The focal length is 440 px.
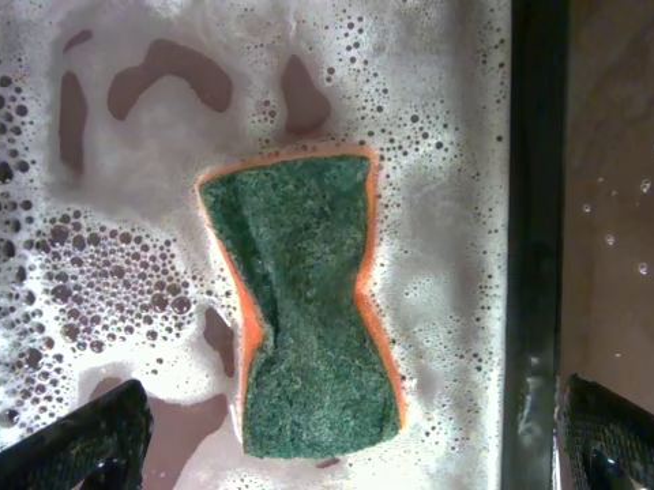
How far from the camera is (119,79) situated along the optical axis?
0.487 ft

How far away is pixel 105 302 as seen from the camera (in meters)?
0.15

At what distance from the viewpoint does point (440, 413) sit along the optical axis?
150mm

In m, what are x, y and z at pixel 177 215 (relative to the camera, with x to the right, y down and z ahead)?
(-0.049, -0.010, 0.151)

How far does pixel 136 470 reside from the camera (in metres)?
0.09

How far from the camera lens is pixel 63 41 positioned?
148mm

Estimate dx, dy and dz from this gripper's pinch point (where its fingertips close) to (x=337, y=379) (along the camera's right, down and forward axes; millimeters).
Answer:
(-3, 6, 36)

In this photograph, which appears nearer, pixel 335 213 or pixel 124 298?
pixel 335 213

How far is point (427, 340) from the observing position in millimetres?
148

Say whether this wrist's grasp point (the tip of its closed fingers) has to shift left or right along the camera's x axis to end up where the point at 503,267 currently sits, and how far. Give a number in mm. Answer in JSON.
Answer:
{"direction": "right", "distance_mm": 53}

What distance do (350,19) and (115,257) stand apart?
110 millimetres

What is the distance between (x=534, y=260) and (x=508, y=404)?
0.05 m

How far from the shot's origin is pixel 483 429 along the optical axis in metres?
0.15

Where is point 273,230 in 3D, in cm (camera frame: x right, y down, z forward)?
(-1.5, -0.4, 13.0)

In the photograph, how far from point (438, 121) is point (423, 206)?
28 mm

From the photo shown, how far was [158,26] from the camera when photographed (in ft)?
0.48

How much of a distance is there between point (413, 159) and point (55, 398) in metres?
0.15

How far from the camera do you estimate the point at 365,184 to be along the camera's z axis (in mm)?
130

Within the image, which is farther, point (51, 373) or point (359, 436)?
point (51, 373)

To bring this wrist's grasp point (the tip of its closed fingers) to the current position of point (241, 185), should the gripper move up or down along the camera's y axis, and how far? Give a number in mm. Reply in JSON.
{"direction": "up", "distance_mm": 51}

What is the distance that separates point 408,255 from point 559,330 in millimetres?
62

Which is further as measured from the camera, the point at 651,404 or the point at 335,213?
the point at 651,404

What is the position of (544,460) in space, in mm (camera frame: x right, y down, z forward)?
(78, 77, 152)

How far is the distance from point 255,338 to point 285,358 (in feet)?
0.05

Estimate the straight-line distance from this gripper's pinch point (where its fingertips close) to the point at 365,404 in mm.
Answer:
39
